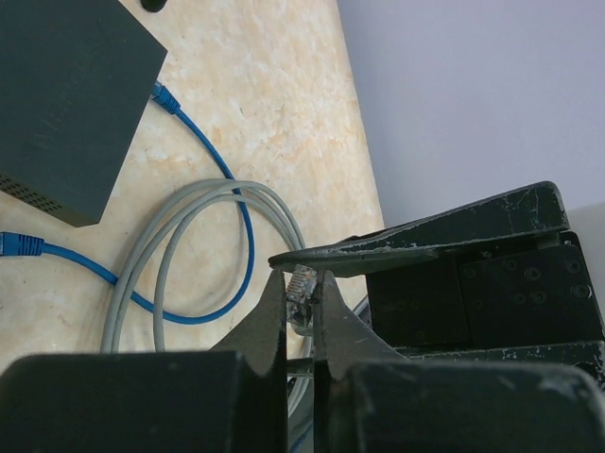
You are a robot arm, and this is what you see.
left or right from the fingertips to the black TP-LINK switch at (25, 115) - Left.
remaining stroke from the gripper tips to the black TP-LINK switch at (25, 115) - 4.4 inches.
